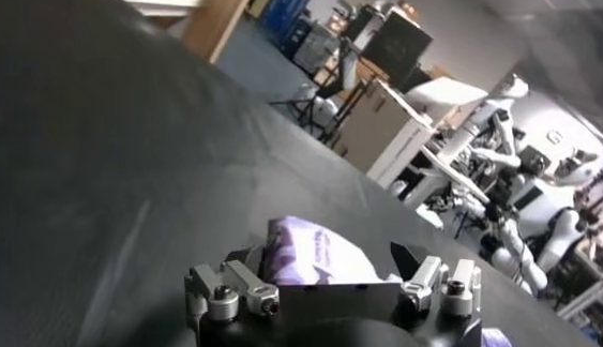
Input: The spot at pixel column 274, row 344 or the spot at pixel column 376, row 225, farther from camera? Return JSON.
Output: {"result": "spot at pixel column 376, row 225"}
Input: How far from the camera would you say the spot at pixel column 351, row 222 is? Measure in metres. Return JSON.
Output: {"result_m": 0.427}
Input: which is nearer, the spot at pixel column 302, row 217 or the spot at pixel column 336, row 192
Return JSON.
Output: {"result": "spot at pixel column 302, row 217"}
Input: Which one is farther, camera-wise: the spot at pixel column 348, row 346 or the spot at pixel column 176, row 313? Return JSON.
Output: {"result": "spot at pixel column 176, row 313"}
